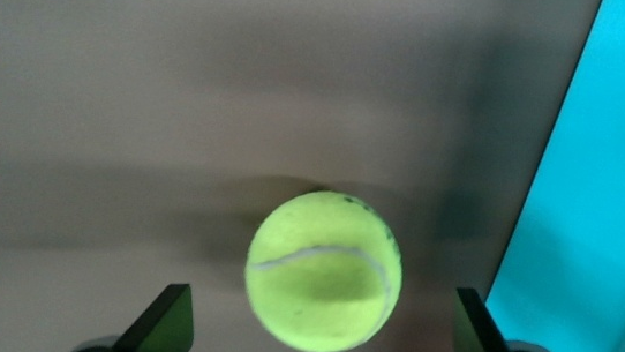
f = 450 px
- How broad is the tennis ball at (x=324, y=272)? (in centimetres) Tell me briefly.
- The estimated width of the tennis ball at (x=324, y=272) is 6.6cm.
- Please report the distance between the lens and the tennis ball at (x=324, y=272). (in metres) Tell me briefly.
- From the lens, the tennis ball at (x=324, y=272) is about 0.170m away.
